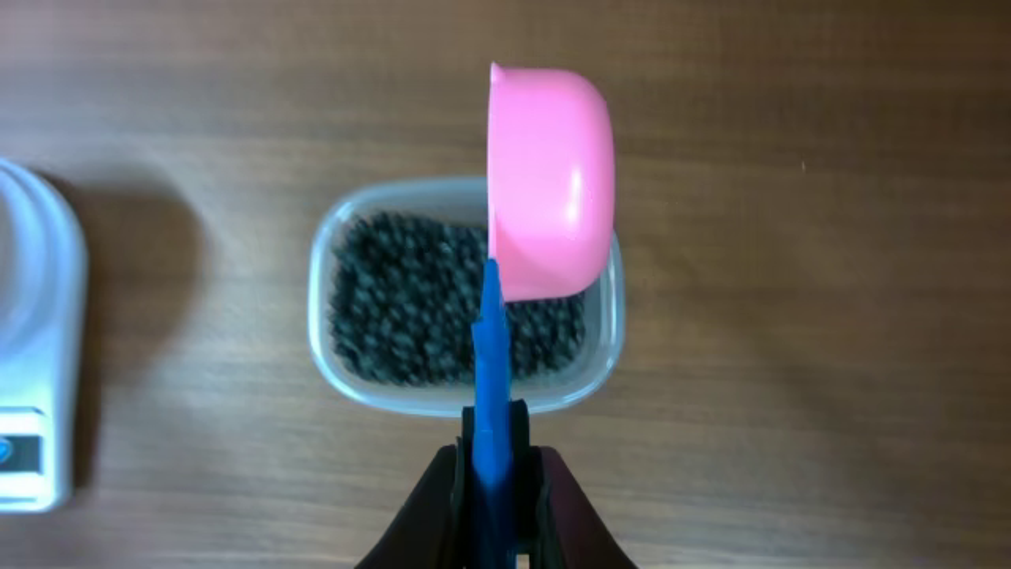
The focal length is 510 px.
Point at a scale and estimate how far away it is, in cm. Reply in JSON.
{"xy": [43, 255], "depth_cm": 30.7}
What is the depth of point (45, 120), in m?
0.352
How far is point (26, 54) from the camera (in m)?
0.358
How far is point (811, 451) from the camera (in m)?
0.320
